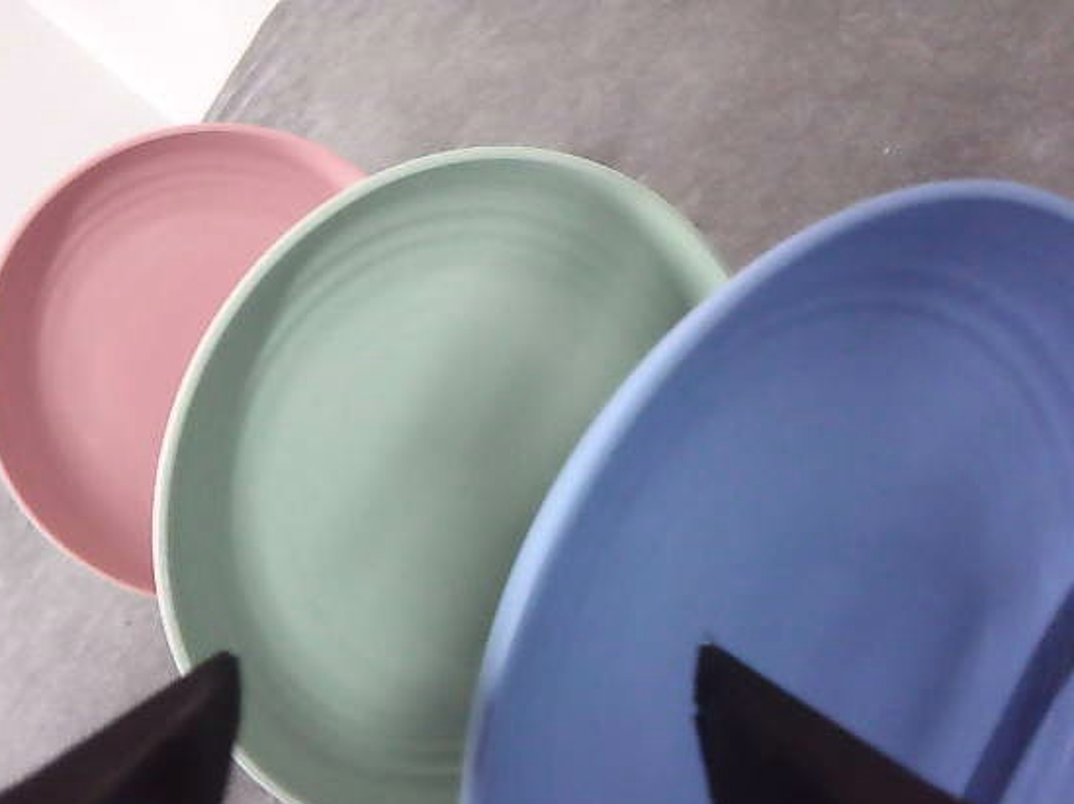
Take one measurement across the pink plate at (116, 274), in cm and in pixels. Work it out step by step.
Physical size ≈ 16.9 cm
Opposite edges: (31, 515), (228, 126)
Size in the image = √((228 − 31)² + (515 − 126)²) = 436 px
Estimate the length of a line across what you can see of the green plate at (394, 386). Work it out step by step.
Physical size ≈ 17.6 cm
Opposite edges: (242, 765), (539, 150)
Size in the image = √((539 − 242)² + (765 − 150)²) = 683 px
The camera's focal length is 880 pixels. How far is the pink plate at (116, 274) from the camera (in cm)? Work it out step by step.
Depth = focal length × physical size ÷ size in the image = 880 × 16.9 ÷ 436 = 34.1 cm
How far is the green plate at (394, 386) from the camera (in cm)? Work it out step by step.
Depth = focal length × physical size ÷ size in the image = 880 × 17.6 ÷ 683 = 22.7 cm
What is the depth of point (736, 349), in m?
0.140
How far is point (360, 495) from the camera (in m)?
0.244
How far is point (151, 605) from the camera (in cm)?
53.3
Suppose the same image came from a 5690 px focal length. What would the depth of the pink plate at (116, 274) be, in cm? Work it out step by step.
Depth = focal length × physical size ÷ size in the image = 5690 × 16.9 ÷ 436 = 220.6 cm
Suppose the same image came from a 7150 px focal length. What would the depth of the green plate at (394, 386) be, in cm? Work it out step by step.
Depth = focal length × physical size ÷ size in the image = 7150 × 17.6 ÷ 683 = 184.2 cm
